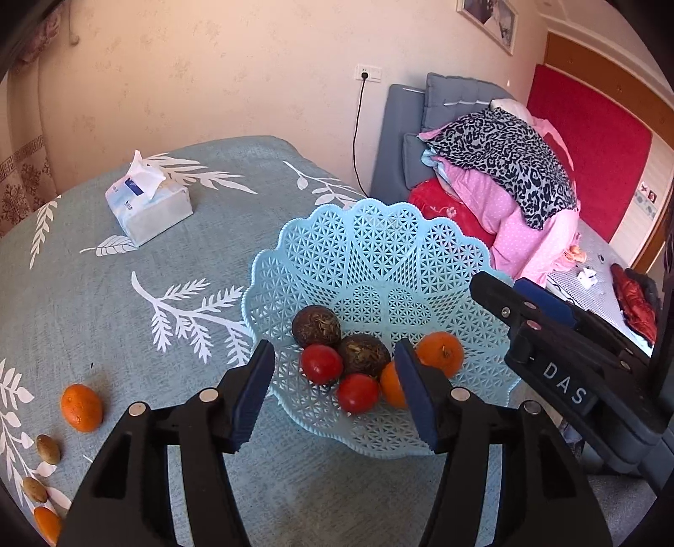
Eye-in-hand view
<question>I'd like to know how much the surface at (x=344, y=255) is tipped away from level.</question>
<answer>about 42 degrees</answer>
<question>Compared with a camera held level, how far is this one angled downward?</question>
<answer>about 47 degrees</answer>
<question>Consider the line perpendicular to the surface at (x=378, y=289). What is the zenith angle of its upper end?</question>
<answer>about 5 degrees</answer>
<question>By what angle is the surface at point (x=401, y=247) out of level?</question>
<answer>about 48 degrees</answer>
